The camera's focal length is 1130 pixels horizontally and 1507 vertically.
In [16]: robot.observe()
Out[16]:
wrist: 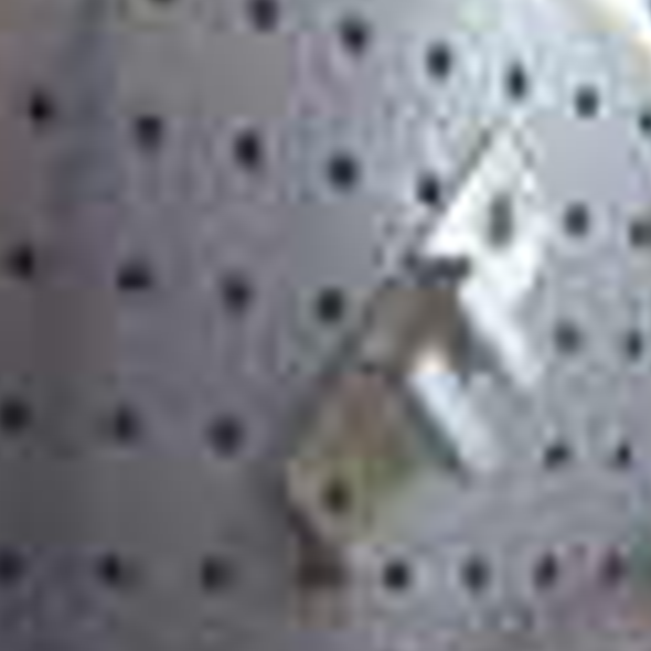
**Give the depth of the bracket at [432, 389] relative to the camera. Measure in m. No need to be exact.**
0.25 m

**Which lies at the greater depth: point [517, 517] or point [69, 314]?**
point [517, 517]

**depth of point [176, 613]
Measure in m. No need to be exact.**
0.25 m

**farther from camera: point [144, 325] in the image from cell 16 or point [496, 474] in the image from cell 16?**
point [496, 474] in the image from cell 16

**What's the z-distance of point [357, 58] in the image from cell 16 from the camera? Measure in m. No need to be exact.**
0.27 m

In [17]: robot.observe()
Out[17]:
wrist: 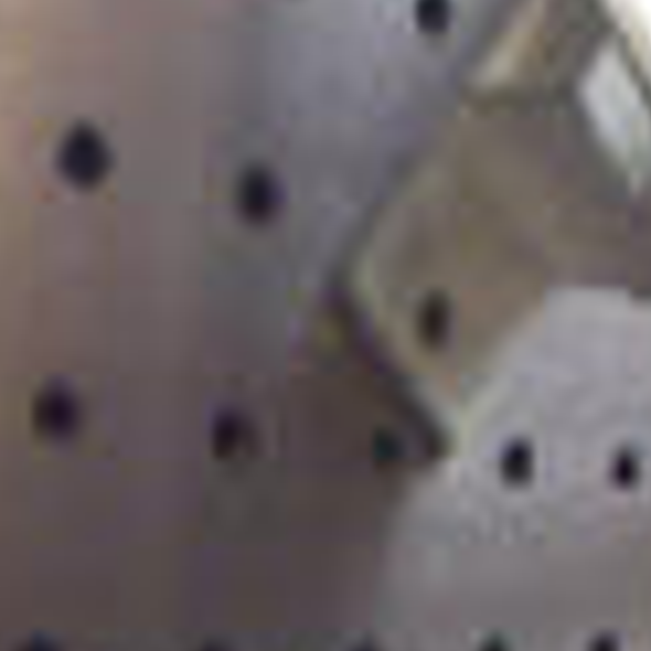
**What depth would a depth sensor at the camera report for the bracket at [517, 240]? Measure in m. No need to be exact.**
0.16 m

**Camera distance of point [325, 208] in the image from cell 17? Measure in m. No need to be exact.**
0.15 m

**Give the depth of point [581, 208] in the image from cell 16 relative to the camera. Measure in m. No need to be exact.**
0.30 m

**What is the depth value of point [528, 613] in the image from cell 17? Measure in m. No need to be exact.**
0.17 m

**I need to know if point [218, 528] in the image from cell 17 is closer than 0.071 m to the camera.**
no

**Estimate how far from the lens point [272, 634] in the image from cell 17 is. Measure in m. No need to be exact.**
0.15 m

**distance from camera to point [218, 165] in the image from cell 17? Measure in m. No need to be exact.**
0.14 m

